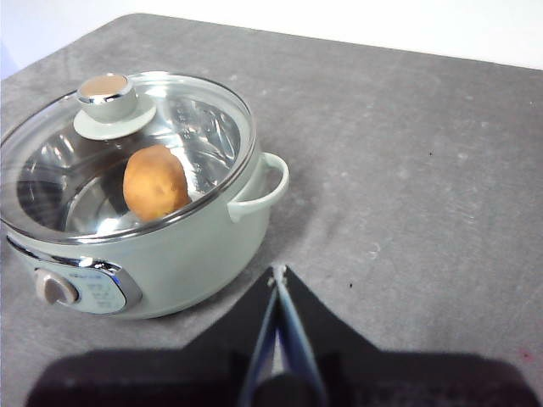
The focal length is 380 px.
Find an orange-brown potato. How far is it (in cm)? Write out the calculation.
Location: (155, 192)
Endpoints: (123, 192), (183, 172)
Apparent size = sqrt((183 - 123)**2 + (192 - 172)**2) = 63 px
Real size ~ 6.0 cm
Distance = focal length * real size / apparent size = 380 * 6.0 / 63 = 36.2 cm
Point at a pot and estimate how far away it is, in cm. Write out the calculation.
Location: (95, 259)
Endpoints: (23, 262), (253, 127)
Apparent size = sqrt((253 - 23)**2 + (262 - 127)**2) = 267 px
Real size ~ 22.1 cm
Distance = focal length * real size / apparent size = 380 * 22.1 / 267 = 31.5 cm
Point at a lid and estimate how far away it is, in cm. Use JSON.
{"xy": [63, 197], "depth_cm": 40.4}
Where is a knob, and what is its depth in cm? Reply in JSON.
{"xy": [53, 288], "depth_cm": 30.3}
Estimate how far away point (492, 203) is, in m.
0.45
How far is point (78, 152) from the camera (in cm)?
41.1
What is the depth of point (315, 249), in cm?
42.3
